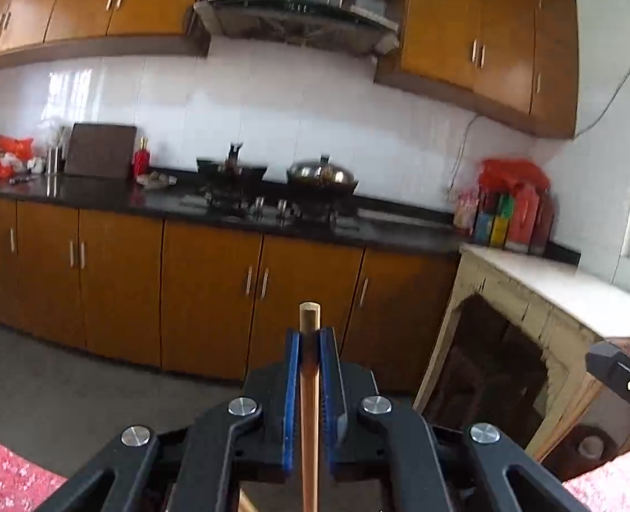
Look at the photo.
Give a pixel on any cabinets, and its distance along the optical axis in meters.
(211, 291), 1.25 meters
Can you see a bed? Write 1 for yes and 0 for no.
0
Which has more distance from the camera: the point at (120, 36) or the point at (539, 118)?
point at (539, 118)
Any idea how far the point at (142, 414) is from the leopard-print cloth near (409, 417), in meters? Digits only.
no leopard-print cloth in view
